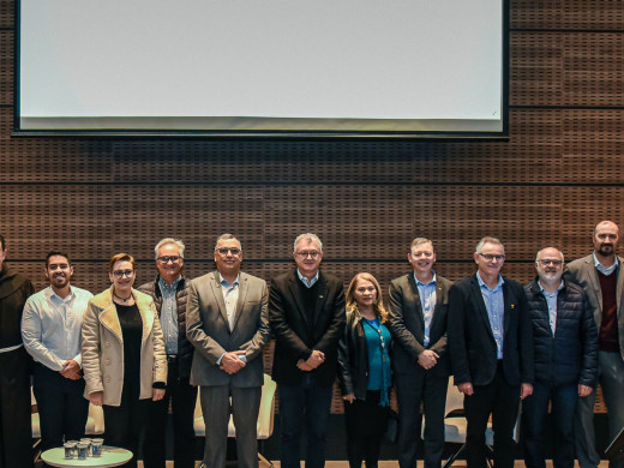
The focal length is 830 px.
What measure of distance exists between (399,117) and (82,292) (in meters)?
2.56

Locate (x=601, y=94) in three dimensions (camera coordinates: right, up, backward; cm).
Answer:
(208, 101, -616)

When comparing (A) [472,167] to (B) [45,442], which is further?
(A) [472,167]

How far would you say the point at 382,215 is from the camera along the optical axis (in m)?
6.02

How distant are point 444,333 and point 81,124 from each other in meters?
2.89

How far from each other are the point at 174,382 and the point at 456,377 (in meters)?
1.66

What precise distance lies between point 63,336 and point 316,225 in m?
2.11

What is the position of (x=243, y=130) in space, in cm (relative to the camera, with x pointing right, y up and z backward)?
(-49, 74, -587)

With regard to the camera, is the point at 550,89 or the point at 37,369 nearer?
the point at 37,369

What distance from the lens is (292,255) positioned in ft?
19.6

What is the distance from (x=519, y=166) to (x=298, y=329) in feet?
7.73

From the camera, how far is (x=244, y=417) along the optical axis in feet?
15.6

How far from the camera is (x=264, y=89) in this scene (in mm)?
5854

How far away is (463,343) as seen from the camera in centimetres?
485

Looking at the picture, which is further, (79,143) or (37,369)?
(79,143)

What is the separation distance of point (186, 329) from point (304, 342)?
673mm

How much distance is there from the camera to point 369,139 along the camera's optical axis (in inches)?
234

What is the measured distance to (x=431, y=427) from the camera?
16.3 ft

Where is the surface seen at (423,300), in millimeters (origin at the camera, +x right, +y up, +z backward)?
(659, -398, -5012)

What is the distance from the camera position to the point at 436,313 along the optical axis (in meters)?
4.96

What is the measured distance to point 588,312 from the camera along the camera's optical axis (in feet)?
16.6
